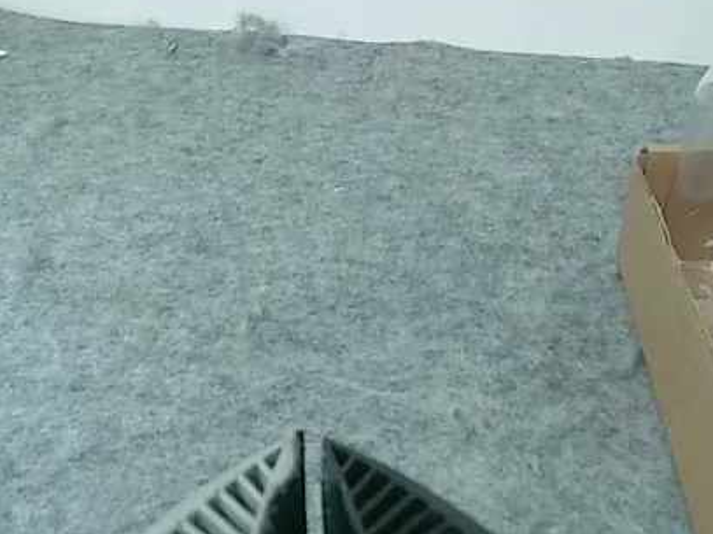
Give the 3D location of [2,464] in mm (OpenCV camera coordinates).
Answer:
(-138, 78, 312)

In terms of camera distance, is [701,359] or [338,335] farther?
[338,335]

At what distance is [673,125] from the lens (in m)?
0.461

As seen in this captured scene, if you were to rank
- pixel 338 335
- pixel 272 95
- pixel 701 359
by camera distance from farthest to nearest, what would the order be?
pixel 272 95 → pixel 338 335 → pixel 701 359

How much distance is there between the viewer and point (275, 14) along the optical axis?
560mm

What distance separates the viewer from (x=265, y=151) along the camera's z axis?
0.456 m

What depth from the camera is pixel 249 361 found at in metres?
0.345

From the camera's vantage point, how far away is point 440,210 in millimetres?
412

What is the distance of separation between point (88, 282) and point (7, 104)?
18.1 cm

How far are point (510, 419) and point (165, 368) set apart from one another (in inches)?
5.88

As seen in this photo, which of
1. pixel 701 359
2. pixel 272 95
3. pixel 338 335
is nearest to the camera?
pixel 701 359

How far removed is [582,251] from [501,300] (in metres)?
0.052

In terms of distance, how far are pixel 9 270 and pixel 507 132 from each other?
0.901 ft

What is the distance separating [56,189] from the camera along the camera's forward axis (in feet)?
1.445

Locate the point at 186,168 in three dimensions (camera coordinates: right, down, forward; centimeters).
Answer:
(-9.4, -5.4, 44.8)

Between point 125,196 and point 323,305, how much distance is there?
5.40 inches

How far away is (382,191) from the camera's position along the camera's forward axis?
426 millimetres

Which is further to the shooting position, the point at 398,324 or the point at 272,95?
the point at 272,95

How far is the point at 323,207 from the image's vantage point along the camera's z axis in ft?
1.373

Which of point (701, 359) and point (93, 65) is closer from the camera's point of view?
point (701, 359)

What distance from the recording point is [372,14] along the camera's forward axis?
547mm

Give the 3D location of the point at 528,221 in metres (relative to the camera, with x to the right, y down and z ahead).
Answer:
(0.088, -0.023, 0.402)

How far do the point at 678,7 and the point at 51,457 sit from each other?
1.447 ft
